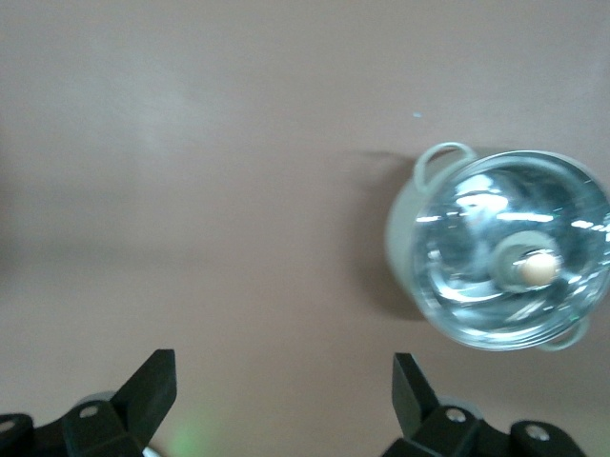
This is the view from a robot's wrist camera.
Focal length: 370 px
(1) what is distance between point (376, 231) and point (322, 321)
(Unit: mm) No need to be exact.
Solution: 168 mm
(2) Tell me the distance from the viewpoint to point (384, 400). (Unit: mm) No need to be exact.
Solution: 622 mm
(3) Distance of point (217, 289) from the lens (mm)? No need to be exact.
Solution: 586 mm
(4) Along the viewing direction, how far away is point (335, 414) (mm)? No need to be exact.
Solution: 630 mm
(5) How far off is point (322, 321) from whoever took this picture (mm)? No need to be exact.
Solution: 594 mm
